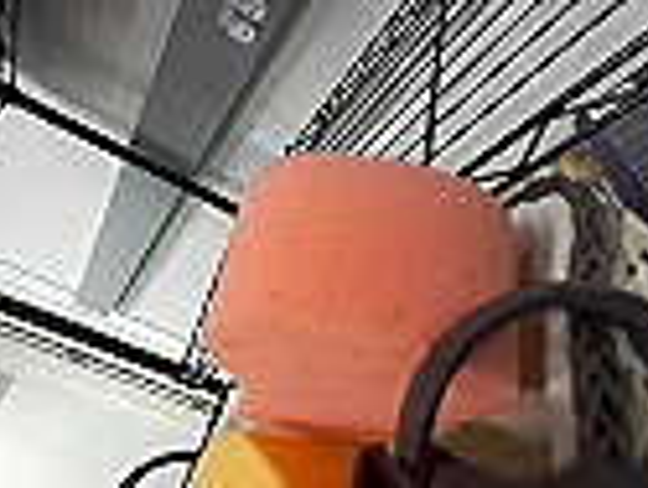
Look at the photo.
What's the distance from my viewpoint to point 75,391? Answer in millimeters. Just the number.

2603

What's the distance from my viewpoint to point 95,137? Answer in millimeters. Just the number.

786

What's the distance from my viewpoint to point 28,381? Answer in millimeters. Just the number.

2512

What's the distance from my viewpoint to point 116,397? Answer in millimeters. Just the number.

2647

